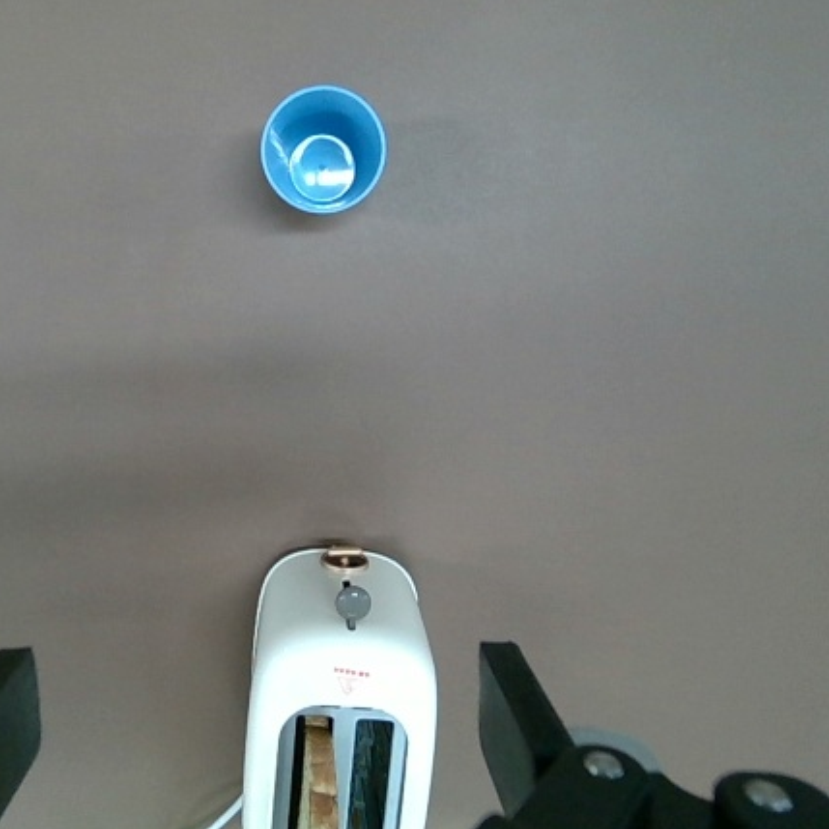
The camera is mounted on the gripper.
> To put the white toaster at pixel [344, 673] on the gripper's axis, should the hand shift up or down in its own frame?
Down.
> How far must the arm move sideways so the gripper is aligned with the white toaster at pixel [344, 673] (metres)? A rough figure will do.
0.04 metres right.
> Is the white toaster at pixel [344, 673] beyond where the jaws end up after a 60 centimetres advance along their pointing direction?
No.
